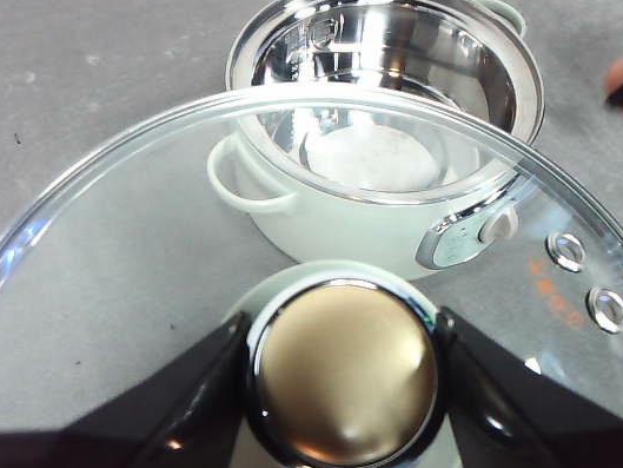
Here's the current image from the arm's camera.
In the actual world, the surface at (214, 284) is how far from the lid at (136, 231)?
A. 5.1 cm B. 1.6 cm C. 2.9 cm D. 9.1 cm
D

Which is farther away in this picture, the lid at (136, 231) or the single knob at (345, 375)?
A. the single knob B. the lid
B

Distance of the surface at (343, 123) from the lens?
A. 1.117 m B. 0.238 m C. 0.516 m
C

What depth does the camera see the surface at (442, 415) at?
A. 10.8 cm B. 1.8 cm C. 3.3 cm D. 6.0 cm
A

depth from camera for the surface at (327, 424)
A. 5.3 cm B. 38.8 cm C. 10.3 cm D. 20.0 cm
C

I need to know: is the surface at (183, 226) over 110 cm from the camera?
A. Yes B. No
B

